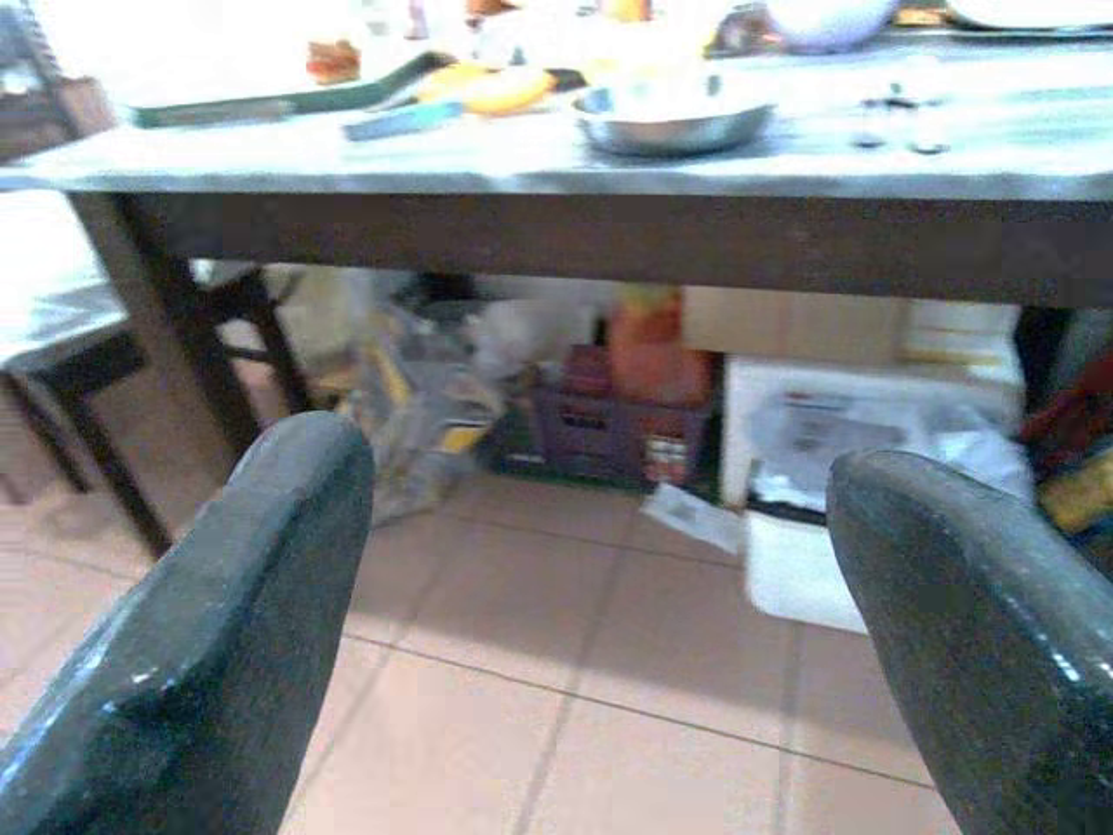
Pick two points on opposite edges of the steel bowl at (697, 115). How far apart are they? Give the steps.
True size ~ 12.8 cm
Opposite edges: (582, 127), (772, 108)
Size in pixels = sqrt((772 - 582)**2 + (127 - 108)**2) = 191 px
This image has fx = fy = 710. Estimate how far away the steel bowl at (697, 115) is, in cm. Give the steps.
Distance = focal length * true size / size in pixels = 710 * 12.8 / 191 = 47.6 cm
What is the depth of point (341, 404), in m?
1.366
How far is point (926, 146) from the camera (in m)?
0.442
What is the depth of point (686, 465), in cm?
118.2
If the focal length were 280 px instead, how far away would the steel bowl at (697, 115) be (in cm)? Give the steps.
Distance = focal length * true size / size in pixels = 280 * 12.8 / 191 = 18.8 cm
